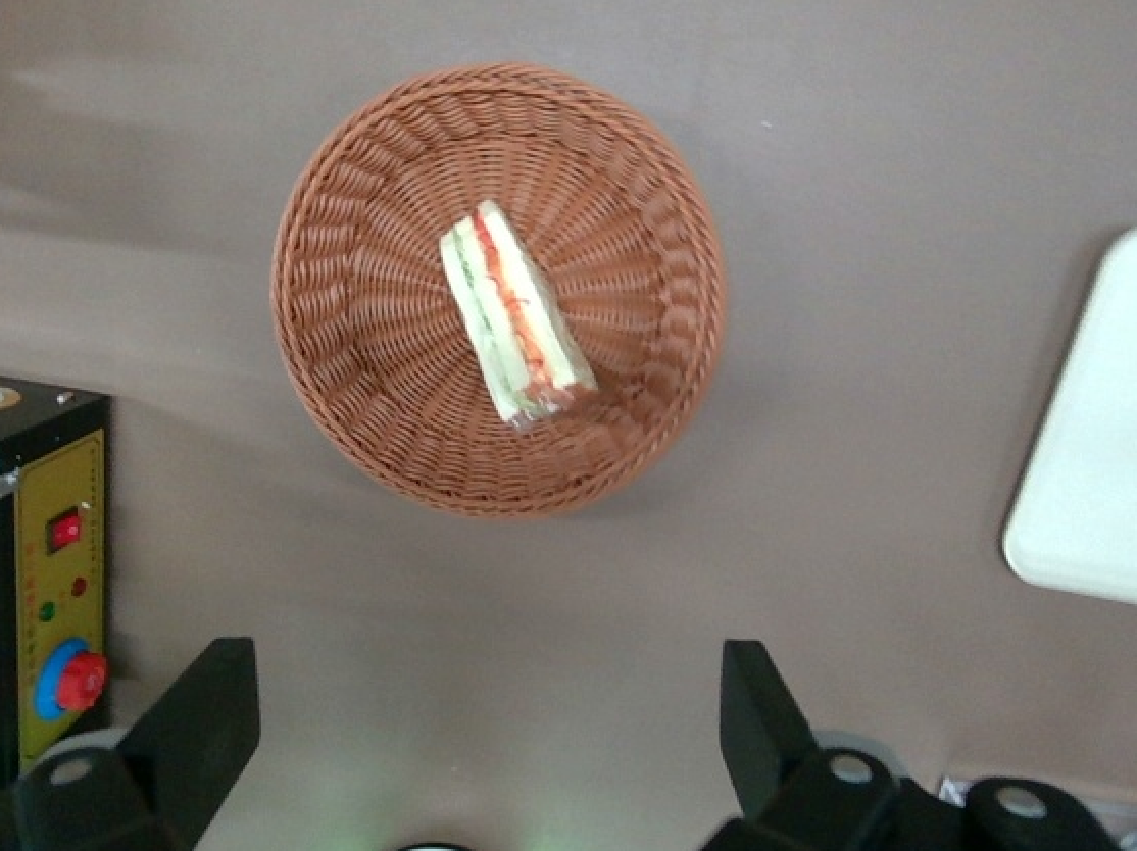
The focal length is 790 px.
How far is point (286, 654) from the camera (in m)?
0.645
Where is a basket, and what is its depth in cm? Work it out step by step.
Location: (366, 305)
Opposite edges: (272, 289), (723, 289)
Apparent size = 723 - 272 = 451 px
Real size ≈ 29.0 cm
Depth = focal length × real size / apparent size = 790 × 29.0 / 451 = 50.8 cm
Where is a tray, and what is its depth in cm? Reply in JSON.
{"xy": [1119, 427], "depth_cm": 56.1}
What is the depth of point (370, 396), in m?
0.567
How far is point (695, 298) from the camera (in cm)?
51.1
